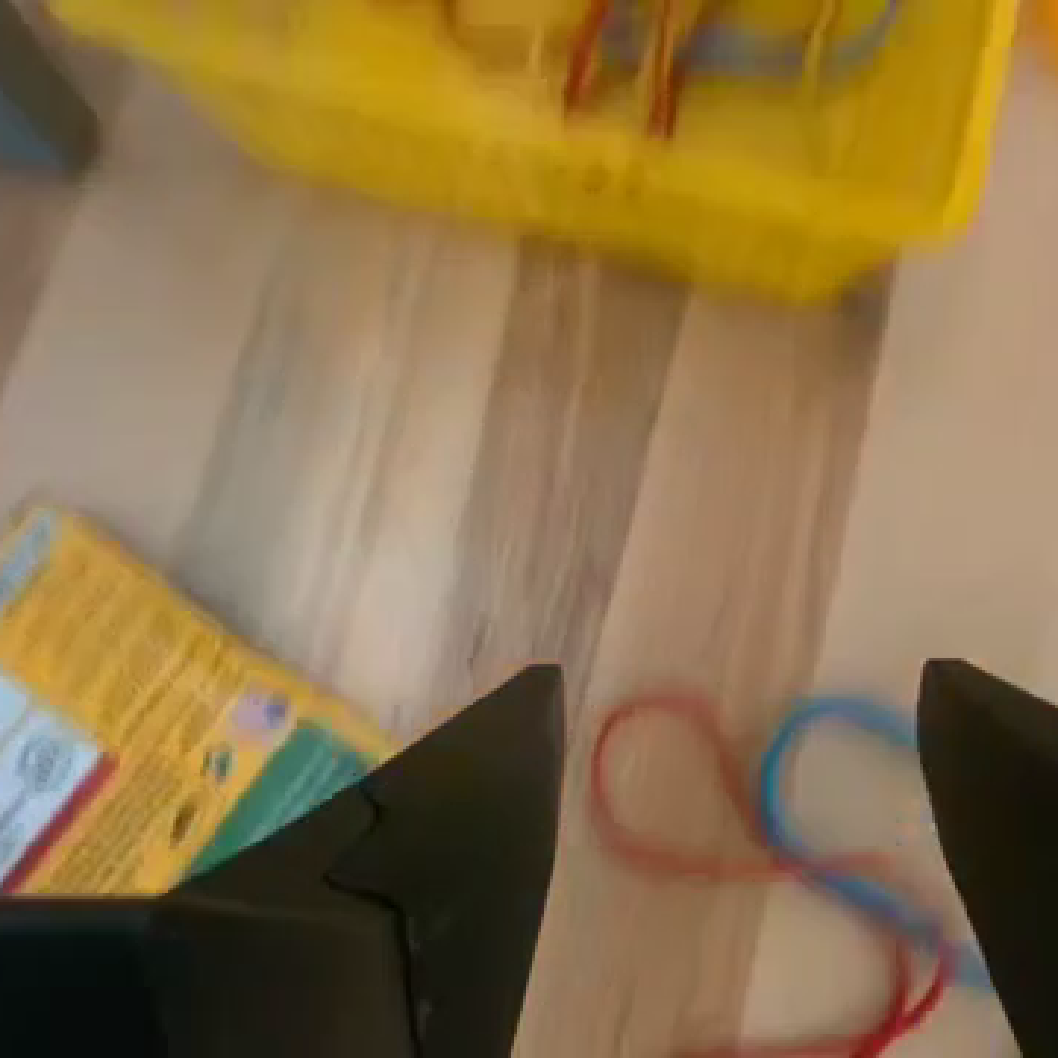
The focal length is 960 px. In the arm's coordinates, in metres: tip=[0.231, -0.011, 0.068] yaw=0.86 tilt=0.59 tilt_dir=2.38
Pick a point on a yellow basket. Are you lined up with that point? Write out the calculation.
Yellow basket: pixel (442, 142)
Going straight down, the gripper lands at: (705, 731)
Offset right in the picture ~ -0.048 m
Offset up in the picture ~ 0.097 m
Picture right, in the arm's axes = (cos(yaw), sin(yaw)) = (cos(0.86), sin(0.86)) = (0.652, 0.758)
Picture up, in the arm's axes = (-sin(yaw), cos(yaw)) = (-0.758, 0.652)
Move = offset right * picture right + offset up * picture up = -0.048 * (0.652, 0.758) + 0.097 * (-0.758, 0.652) = (-0.105, 0.027) m
Target = tip + move = (0.231, -0.011) + (-0.105, 0.027) = (0.126, 0.016) m
Length of the move = sqrt((-0.105)**2 + 0.027**2) = 0.108 m
Lined up (within 0.02 m)? 0.108 >= 0.02, so no
